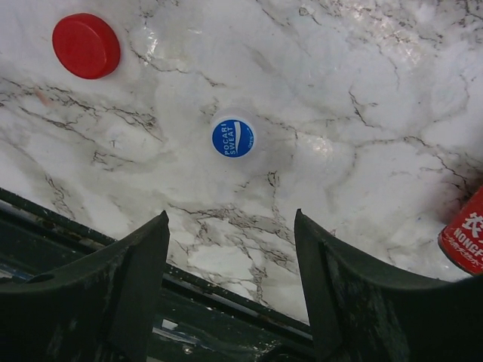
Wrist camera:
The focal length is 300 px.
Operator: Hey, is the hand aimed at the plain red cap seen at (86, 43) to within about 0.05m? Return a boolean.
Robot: false
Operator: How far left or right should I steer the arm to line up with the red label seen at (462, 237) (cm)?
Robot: right: 14.3
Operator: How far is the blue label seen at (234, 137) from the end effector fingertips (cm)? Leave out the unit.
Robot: 5.2
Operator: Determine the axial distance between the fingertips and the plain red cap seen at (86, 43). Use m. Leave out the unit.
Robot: 0.073
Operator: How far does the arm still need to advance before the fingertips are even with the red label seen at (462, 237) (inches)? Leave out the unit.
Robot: 0.4
